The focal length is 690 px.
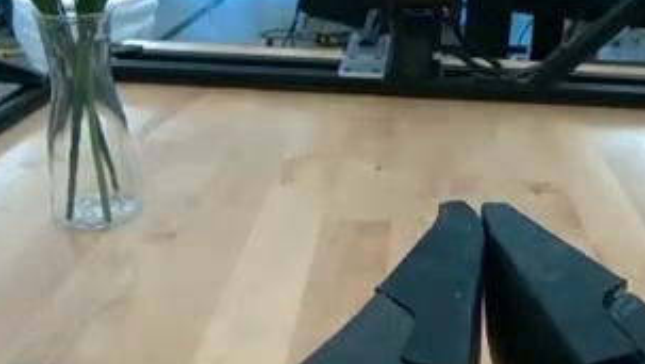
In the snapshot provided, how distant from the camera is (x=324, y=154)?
621mm

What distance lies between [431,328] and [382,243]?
1.339ft

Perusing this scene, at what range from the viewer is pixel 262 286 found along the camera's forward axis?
42.6cm

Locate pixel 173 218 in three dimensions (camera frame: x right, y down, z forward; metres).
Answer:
(-0.103, 0.024, 0.511)

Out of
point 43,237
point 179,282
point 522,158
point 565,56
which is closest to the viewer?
point 179,282

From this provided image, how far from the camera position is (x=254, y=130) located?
26.62 inches

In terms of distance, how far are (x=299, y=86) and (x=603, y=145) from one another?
342 mm

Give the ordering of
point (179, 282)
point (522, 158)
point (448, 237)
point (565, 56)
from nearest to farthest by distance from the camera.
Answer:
point (448, 237) < point (179, 282) < point (522, 158) < point (565, 56)

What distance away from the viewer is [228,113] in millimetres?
720

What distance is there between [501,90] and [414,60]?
0.105m

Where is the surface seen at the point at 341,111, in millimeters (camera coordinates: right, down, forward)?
(22, -74, 722)

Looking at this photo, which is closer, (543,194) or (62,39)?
(62,39)

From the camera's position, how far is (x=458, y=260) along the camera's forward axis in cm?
8.4

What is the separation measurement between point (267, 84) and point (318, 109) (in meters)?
0.096

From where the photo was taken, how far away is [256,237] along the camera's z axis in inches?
19.09

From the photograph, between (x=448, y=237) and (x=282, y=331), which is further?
(x=282, y=331)

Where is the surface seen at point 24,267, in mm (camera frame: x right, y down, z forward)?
(-177, 50, 451)

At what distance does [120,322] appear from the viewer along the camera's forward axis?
395mm

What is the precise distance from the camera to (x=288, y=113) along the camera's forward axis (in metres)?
0.722

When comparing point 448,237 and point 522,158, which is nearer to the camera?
point 448,237

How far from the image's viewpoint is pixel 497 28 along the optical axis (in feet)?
4.103

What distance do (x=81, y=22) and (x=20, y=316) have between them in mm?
182
